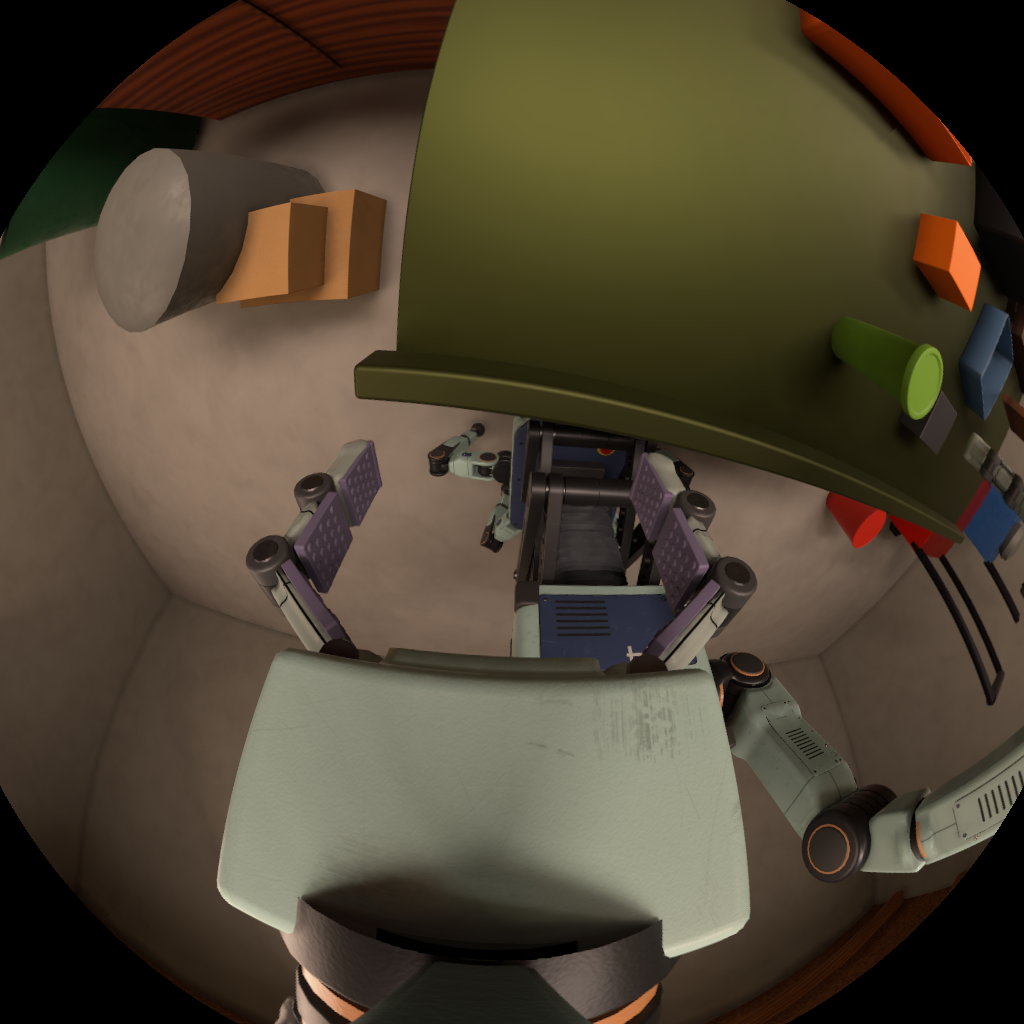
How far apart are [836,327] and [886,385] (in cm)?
8.8

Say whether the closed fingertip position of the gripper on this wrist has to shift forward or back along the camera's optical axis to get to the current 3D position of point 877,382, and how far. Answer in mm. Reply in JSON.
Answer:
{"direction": "forward", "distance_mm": 41}

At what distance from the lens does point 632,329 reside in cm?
25.4

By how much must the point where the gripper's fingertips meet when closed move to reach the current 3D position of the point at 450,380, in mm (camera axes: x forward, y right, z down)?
(101, -42, -77)

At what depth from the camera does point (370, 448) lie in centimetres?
12.8

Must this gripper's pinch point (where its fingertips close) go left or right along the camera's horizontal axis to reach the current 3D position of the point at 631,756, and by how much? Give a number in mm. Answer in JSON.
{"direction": "right", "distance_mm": 19}

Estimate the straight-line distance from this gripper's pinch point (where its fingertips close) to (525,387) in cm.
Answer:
12.8

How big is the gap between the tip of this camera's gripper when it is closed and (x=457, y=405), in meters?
0.136

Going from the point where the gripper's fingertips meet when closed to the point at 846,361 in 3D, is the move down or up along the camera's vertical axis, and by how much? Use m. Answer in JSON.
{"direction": "up", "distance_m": 0.136}

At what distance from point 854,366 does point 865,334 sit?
0.040 metres

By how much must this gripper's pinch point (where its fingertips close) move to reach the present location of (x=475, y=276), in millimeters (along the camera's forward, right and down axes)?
(91, -26, -166)

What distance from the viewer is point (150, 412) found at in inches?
39.44

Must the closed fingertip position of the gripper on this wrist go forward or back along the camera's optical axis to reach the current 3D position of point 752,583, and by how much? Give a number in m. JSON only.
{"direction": "back", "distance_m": 0.059}

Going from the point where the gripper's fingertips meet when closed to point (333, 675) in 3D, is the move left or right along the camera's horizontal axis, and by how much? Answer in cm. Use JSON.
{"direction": "left", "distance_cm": 2.6}

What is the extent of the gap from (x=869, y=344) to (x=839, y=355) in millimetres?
54

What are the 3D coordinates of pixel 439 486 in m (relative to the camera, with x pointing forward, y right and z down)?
(1.299, -0.273, -0.096)

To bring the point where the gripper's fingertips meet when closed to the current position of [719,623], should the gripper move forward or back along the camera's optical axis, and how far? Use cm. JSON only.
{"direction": "back", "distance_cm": 5.9}

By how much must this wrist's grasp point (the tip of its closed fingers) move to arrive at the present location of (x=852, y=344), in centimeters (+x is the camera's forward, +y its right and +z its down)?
(5.5, 33.1, -14.3)

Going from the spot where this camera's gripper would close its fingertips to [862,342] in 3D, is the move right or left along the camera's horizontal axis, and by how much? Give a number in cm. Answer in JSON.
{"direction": "right", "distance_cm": 33.0}

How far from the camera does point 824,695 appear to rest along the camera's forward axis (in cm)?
228.7
